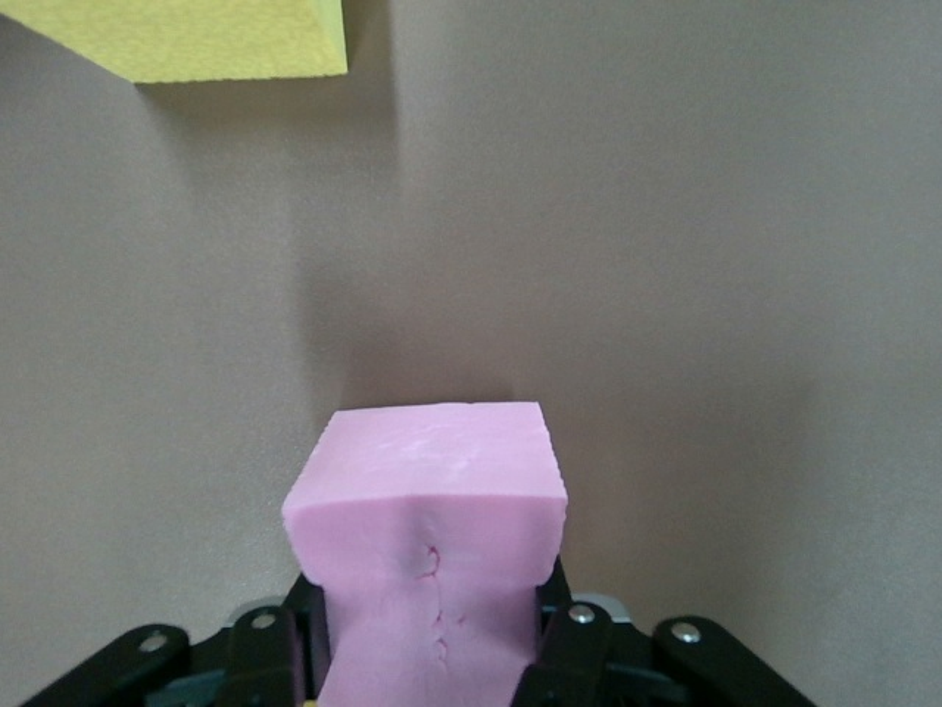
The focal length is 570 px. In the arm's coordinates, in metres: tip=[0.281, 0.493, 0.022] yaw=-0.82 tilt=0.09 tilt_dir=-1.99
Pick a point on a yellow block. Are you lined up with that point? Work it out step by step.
Yellow block: at (144, 40)
Going straight down, the gripper lands at: (437, 563)
Offset right in the picture: about -0.062 m
Offset up in the picture: about 0.137 m
Picture right, in the arm's axes = (cos(yaw), sin(yaw)) = (cos(-0.82), sin(-0.82)) = (0.682, -0.731)
Picture up, in the arm's axes = (-sin(yaw), cos(yaw)) = (0.731, 0.682)
Move = offset right * picture right + offset up * picture up = -0.062 * (0.682, -0.731) + 0.137 * (0.731, 0.682) = (0.058, 0.139) m
Goal = tip + move = (0.281, 0.493) + (0.058, 0.139) = (0.339, 0.632) m
Length of the move = sqrt(0.058^2 + 0.139^2) = 0.151 m
Lined up (within 0.02 m)? 0.151 >= 0.02, so no
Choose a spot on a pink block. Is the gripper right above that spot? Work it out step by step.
Pink block: at (423, 511)
Going straight down, the gripper lands at: (437, 563)
Offset right in the picture: about -0.001 m
Offset up in the picture: about 0.037 m
Picture right, in the arm's axes = (cos(yaw), sin(yaw)) = (cos(-0.82), sin(-0.82)) = (0.682, -0.731)
Picture up, in the arm's axes = (-sin(yaw), cos(yaw)) = (0.731, 0.682)
Move = offset right * picture right + offset up * picture up = -0.001 * (0.682, -0.731) + 0.037 * (0.731, 0.682) = (0.026, 0.026) m
Goal = tip + move = (0.281, 0.493) + (0.026, 0.026) = (0.307, 0.519) m
Length of the move = sqrt(0.026^2 + 0.026^2) = 0.037 m
Lined up (within 0.02 m)? 0.037 >= 0.02, so no
